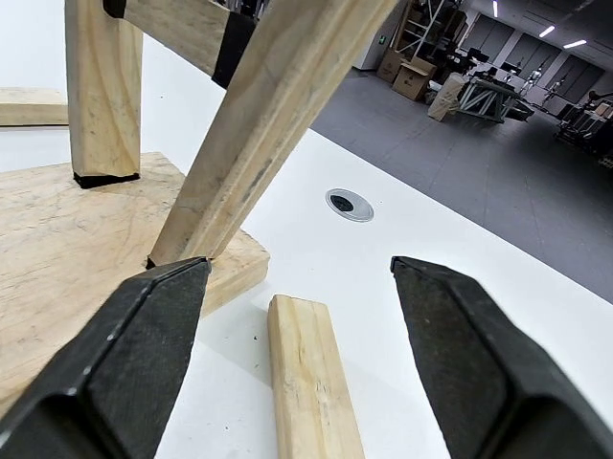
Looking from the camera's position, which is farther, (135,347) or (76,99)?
(76,99)

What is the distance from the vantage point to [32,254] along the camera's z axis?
0.14 meters

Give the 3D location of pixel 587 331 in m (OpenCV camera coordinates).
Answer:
(0.287, 0.085, 0.291)

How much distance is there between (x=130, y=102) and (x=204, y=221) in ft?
0.36

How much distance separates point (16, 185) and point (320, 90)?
185mm

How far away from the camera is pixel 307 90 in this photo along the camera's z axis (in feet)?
0.33

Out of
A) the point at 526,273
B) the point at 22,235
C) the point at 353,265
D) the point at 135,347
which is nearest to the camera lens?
the point at 135,347

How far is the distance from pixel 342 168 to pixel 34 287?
0.33m

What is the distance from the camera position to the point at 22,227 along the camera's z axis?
15.0cm

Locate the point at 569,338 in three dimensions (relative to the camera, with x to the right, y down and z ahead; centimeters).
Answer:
(25.2, 8.7, 27.3)

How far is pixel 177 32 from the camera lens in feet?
0.41

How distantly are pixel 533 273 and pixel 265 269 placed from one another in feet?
1.07

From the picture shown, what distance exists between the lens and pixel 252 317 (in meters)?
0.18

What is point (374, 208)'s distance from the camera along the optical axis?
0.33 m

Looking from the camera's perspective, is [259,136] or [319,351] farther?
[319,351]

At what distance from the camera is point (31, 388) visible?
1.88 inches

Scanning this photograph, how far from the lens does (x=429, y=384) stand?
0.250 ft
